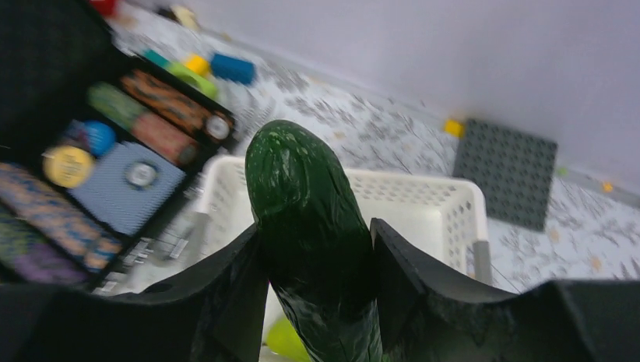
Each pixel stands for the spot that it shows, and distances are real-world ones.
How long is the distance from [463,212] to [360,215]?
29.1 cm

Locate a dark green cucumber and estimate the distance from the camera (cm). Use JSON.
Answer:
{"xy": [302, 177], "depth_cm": 10.4}

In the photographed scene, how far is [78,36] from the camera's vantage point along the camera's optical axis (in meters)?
0.432

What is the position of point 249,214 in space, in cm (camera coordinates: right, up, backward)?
(-8.9, -4.2, -42.4)

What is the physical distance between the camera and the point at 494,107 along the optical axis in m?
0.440

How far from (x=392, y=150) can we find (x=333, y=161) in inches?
14.61

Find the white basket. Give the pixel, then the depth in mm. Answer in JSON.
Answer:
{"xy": [430, 205], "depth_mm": 423}

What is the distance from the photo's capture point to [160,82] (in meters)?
0.449

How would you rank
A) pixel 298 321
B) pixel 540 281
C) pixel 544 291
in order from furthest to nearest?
pixel 540 281 → pixel 298 321 → pixel 544 291

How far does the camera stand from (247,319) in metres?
0.097

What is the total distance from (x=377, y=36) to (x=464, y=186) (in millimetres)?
211

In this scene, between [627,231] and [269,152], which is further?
[627,231]

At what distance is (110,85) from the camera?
0.437 metres

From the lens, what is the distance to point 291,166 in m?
0.105

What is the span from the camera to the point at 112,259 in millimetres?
356

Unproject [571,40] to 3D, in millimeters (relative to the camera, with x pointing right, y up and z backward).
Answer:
(246, 137, -324)

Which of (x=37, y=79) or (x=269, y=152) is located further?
(x=37, y=79)

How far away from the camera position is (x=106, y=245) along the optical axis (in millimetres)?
359

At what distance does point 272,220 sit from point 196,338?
0.052 meters
